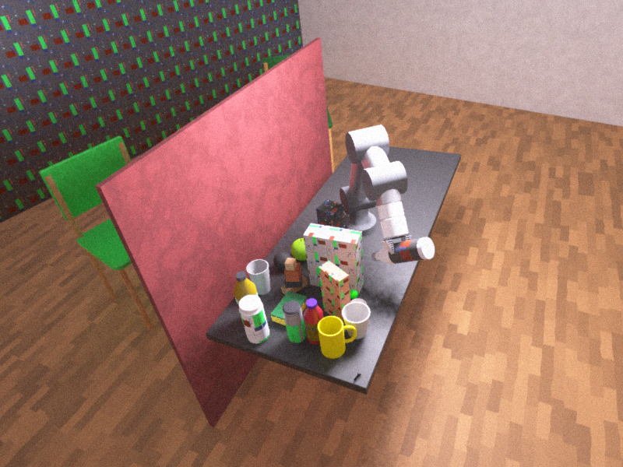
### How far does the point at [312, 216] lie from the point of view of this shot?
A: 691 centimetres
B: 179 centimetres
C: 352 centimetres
B

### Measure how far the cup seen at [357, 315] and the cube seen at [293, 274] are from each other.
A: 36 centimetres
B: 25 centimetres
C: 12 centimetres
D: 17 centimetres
B

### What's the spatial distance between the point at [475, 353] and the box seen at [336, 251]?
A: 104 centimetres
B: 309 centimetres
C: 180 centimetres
A

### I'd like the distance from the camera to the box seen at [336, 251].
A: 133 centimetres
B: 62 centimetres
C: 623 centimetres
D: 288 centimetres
A

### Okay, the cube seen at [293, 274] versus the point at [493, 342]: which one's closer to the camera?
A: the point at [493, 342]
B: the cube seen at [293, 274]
B

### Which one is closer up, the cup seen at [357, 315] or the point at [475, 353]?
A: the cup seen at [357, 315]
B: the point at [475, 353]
A

